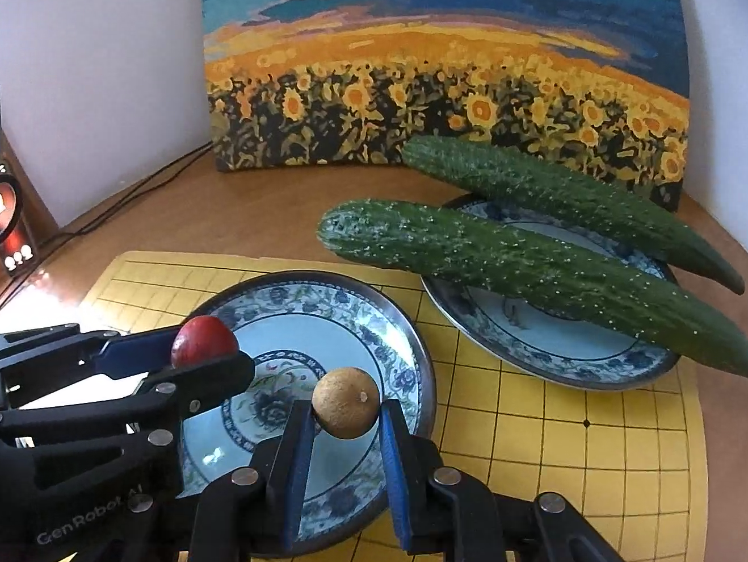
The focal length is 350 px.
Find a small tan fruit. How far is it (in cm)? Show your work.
Position in the image: (345, 396)
Edges: (334, 370), (360, 435)
Apparent size = √((360 − 334)² + (435 − 370)²) = 70 px
Actual size ≈ 2.4 cm
Depth = focal length × actual size / apparent size = 350 × 2.4 / 70 = 12.0 cm
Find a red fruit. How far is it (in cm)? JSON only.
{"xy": [204, 340], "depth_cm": 14.4}
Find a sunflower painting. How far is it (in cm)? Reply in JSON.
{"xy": [348, 45], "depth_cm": 23.8}
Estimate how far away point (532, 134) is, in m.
0.238
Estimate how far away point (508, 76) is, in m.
0.216
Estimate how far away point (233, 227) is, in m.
0.275
